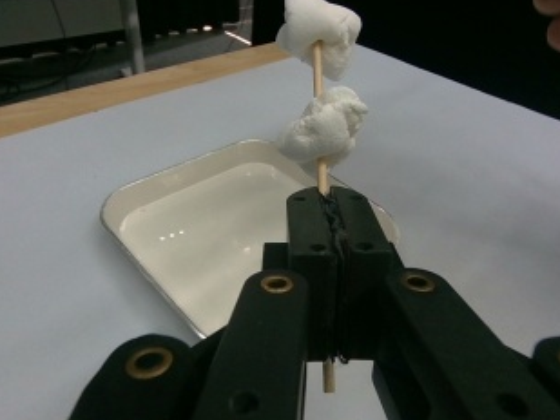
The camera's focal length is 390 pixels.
camera depth of pixel (185,66) (cm): 50.5
true distance the tray near (115,216) to pixel (31,38) (cm): 159.4
true distance pixel (283,84) to pixel (185,66) (cm): 14.0
measured depth of the tray near (115,216) (cm): 25.4
range to pixel (167,44) (cm): 222.2
